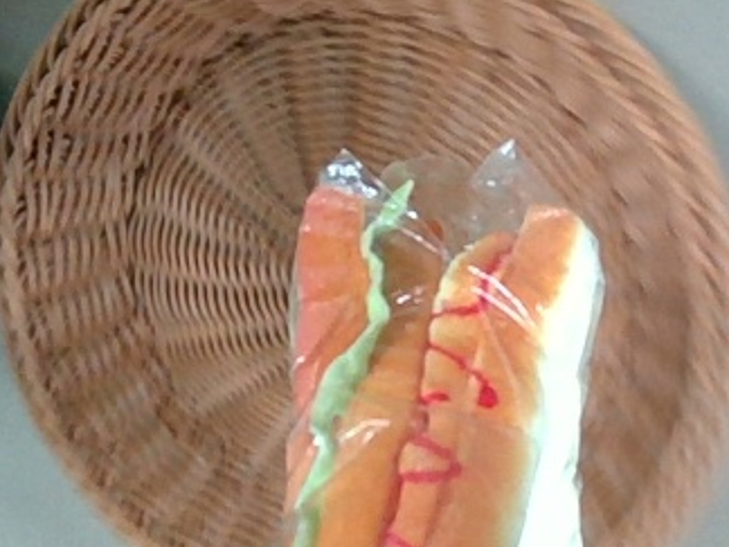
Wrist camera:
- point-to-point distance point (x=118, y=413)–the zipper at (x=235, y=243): Not visible
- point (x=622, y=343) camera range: 33.2 centimetres
